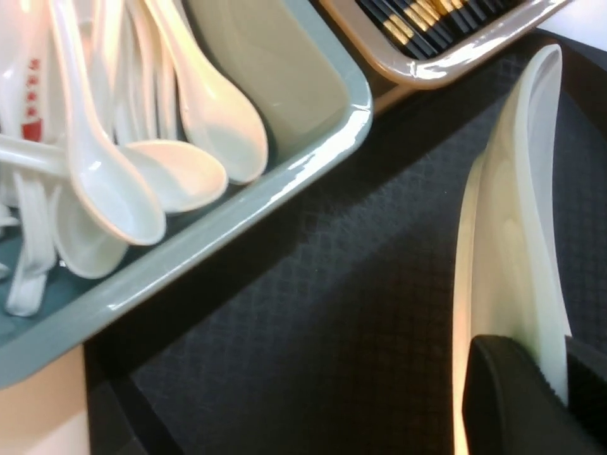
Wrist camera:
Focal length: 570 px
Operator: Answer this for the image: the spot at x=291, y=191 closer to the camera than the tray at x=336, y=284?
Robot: Yes
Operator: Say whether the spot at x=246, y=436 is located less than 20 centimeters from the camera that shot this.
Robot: No
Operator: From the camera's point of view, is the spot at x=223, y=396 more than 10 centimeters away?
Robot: Yes
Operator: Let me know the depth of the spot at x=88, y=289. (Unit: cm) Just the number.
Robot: 29.4
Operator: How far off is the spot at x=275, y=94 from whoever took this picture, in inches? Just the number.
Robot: 12.2
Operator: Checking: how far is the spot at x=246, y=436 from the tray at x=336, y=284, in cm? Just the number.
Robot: 9.7
